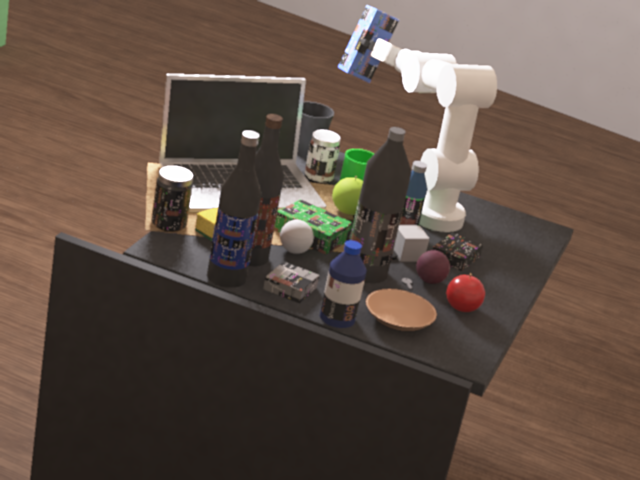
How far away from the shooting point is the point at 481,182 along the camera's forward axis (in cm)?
482.9

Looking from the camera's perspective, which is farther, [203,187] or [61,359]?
[203,187]

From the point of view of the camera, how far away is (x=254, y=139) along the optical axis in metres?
2.507

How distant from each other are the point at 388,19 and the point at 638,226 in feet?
5.784

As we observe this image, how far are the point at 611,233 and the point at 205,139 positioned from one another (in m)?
2.037

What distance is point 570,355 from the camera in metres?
3.891

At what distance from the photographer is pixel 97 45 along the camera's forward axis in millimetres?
5313

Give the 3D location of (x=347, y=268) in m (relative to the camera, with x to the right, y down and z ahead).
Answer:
(0.050, 0.052, 2.516)

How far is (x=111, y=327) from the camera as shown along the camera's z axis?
242.2cm

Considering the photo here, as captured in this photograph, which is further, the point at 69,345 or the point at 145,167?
the point at 145,167

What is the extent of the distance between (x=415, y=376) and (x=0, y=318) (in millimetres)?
1625

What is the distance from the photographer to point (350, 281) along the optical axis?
252.0cm

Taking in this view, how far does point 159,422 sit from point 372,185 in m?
0.603

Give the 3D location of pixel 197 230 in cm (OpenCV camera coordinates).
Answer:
(-24.5, -1.9, 278.8)

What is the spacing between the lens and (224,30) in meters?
5.715

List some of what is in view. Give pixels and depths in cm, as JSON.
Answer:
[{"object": "bowl", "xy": [400, 309], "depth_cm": 265.8}]

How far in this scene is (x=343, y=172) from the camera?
307.7cm

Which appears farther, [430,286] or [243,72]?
[243,72]
